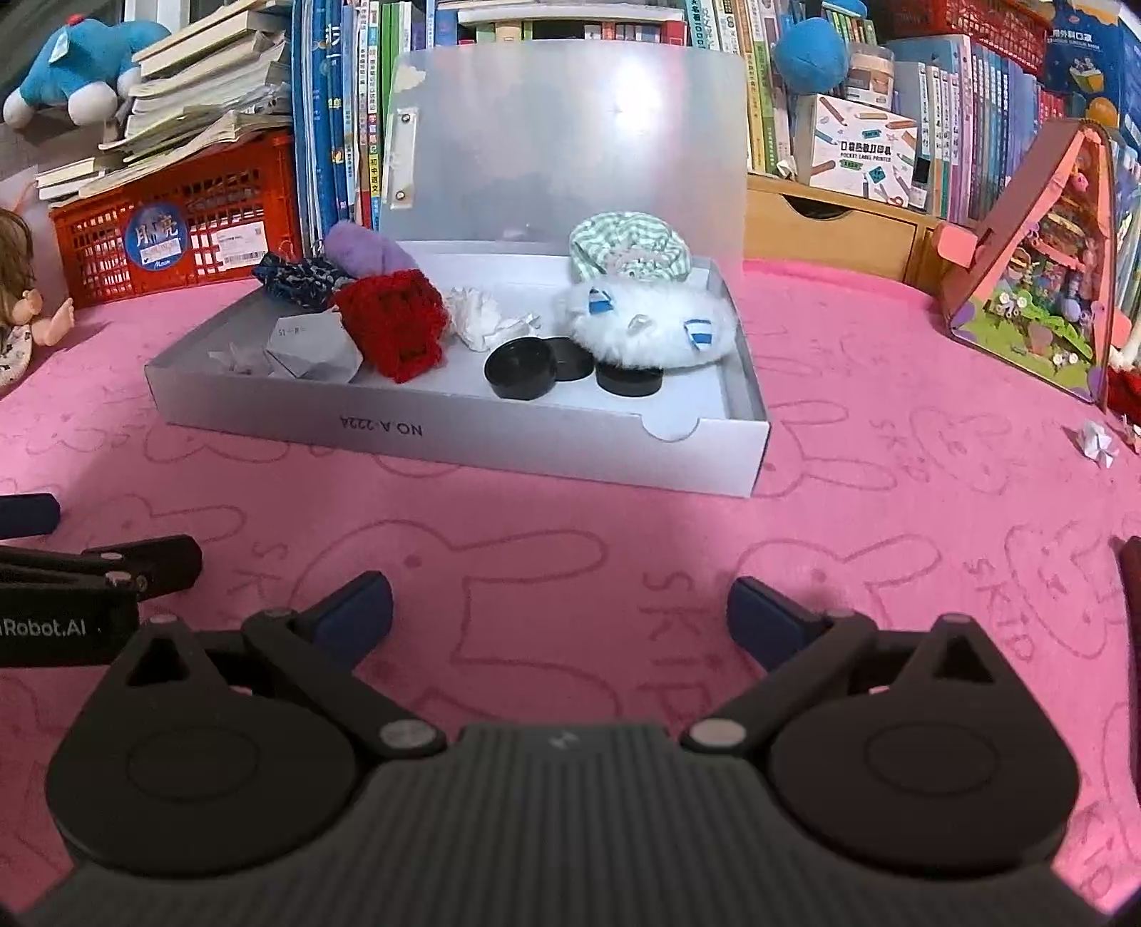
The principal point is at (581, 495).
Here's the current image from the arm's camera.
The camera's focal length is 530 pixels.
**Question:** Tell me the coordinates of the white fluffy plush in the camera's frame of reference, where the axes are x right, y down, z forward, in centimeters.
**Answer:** [3.0, -6.0, 23.5]

